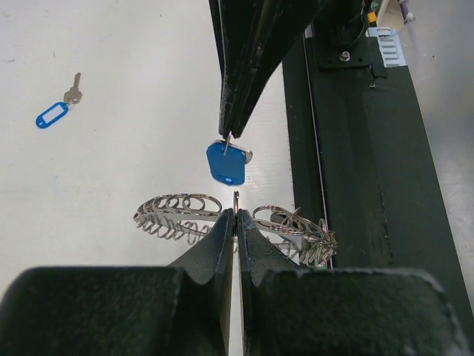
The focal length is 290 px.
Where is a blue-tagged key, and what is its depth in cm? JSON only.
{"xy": [227, 161], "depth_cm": 16.8}
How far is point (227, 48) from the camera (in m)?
0.11
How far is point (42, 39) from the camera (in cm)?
45.3
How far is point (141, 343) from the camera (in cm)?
2.9
